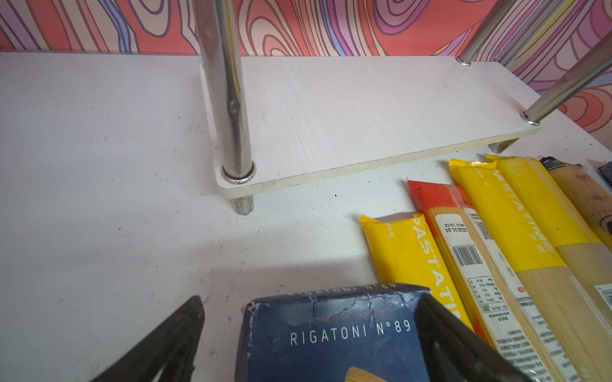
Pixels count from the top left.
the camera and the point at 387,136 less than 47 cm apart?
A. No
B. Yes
B.
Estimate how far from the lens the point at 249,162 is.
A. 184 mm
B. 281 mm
A.
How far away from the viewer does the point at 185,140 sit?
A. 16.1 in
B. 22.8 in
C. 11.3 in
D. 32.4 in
C.
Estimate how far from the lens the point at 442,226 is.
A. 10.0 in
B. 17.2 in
A.
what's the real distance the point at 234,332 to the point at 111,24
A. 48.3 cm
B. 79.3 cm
A.
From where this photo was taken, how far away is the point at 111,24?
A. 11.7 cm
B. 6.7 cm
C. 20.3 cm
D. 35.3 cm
D.
